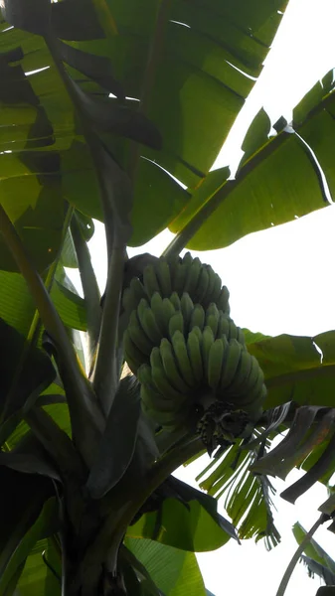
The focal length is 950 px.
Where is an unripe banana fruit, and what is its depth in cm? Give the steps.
Position in the image: (190, 352)
Opposite edges: (154, 262), (228, 439)
Apparent size = sqrt((228 - 154)^2 + (439 - 262)^2) = 192 px
Real size ≈ 45.2 cm
Depth = focal length * real size / apparent size = 950 * 45.2 / 192 = 223.6 cm
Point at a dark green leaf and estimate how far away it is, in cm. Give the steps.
Position in the image: (116, 439)
Opposite edges: (98, 498), (134, 377)
Apparent size = sqrt((134 - 98)^2 + (498 - 377)^2) = 126 px
Real size ≈ 30.4 cm
Depth = focal length * real size / apparent size = 950 * 30.4 / 126 = 229.2 cm
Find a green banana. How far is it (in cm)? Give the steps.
Position in the image: (172, 368)
Opposite edges: (162, 339), (184, 394)
Apparent size = sqrt((184 - 162)^2 + (394 - 339)^2) = 59 px
Real size ≈ 13.7 cm
Depth = focal length * real size / apparent size = 950 * 13.7 / 59 = 220.6 cm
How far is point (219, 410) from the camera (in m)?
2.154
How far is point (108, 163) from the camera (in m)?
2.738
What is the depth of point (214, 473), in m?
3.405
